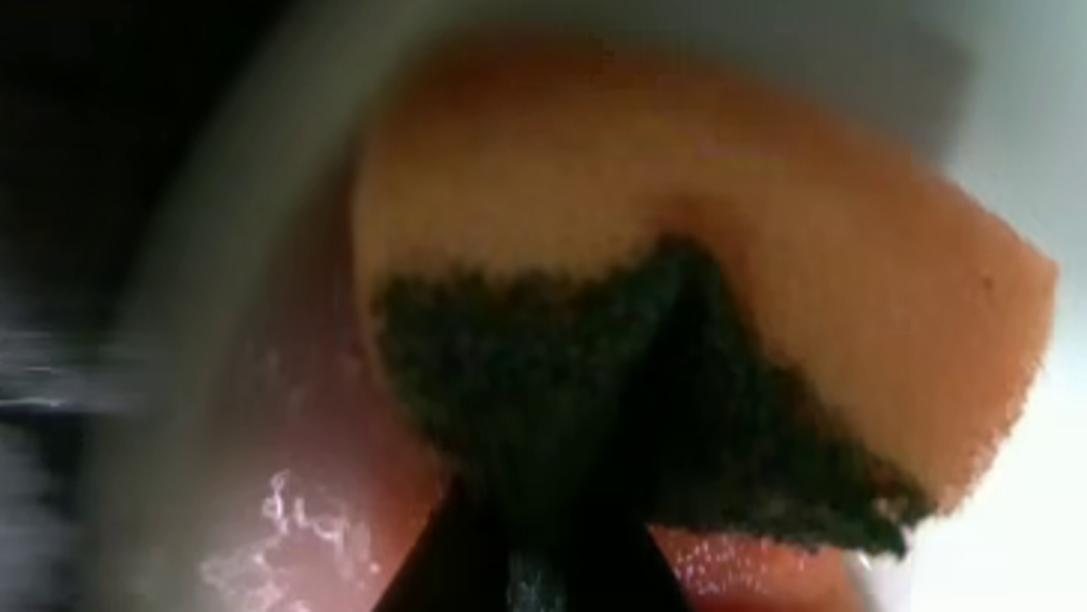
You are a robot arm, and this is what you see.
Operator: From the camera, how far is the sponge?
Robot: 8.6 cm
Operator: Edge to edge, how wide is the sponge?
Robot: 4.2 cm
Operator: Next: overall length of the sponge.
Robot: 6.8 cm
